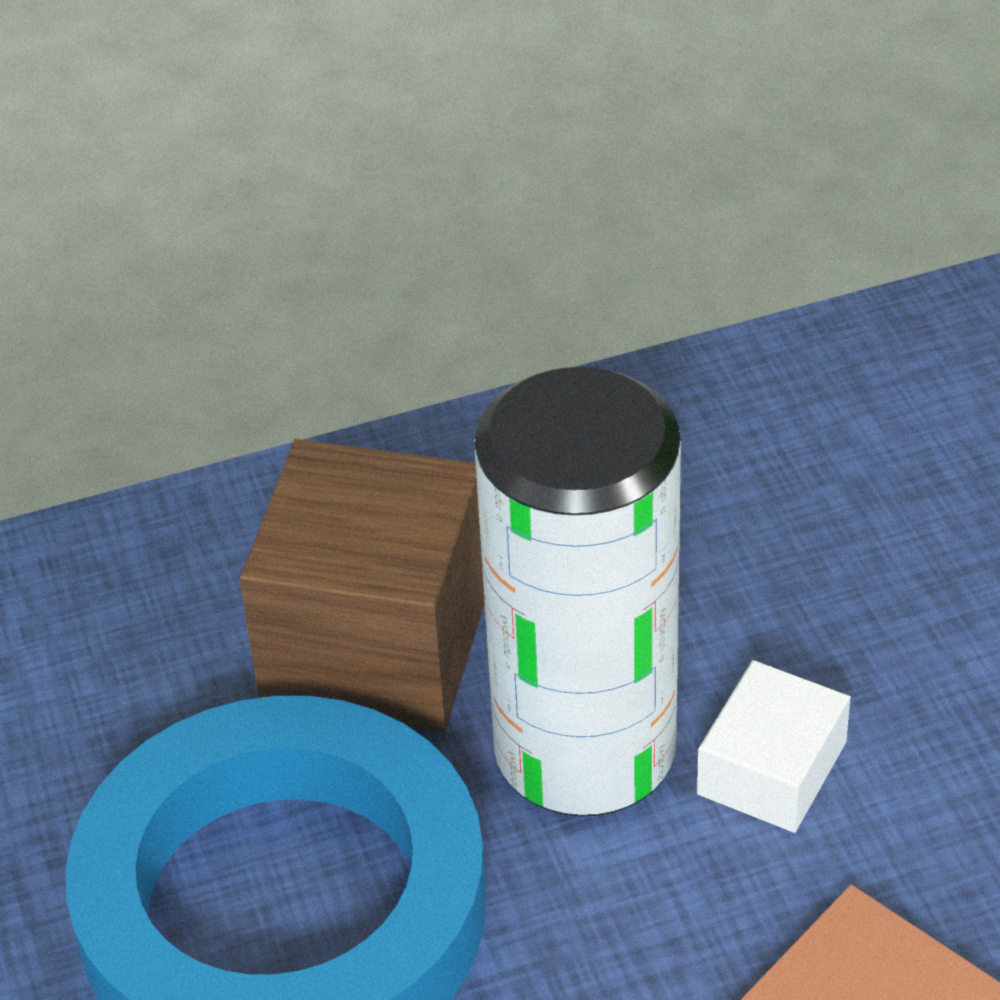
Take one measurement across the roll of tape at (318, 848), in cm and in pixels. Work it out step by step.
Real span ~ 11.4 cm
Edges: (70, 848), (482, 848)
Span in pixels = 482 - 70 = 412 px
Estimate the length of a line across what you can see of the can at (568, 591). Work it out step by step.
Real span ~ 5.2 cm
Edges: (484, 591), (678, 591)
Span in pixels = 678 - 484 = 194 px
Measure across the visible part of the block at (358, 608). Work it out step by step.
Real span ~ 7.4 cm
Edges: (341, 699), (389, 451)
Span in pixels = sqrt((389 - 341)**2 + (699 - 451)**2) = 253 px
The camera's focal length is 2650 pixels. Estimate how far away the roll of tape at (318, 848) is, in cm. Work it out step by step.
Distance from the camera = focal length * real span / span in pixels = 2650 * 11.4 / 412 = 73.3 cm
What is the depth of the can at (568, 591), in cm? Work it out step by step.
Distance from the camera = focal length * real span / span in pixels = 2650 * 5.2 / 194 = 71.0 cm
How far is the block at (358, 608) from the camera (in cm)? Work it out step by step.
Distance from the camera = focal length * real span / span in pixels = 2650 * 7.4 / 253 = 77.5 cm
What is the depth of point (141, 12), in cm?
259.7
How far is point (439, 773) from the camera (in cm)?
74.2
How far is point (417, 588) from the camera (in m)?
0.745
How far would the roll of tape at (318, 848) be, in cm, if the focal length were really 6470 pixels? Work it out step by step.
Distance from the camera = focal length * real span / span in pixels = 6470 * 11.4 / 412 = 179.0 cm
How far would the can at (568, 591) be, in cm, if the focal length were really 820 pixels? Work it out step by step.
Distance from the camera = focal length * real span / span in pixels = 820 * 5.2 / 194 = 22.0 cm
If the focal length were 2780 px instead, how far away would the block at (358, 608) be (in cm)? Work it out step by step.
Distance from the camera = focal length * real span / span in pixels = 2780 * 7.4 / 253 = 81.3 cm
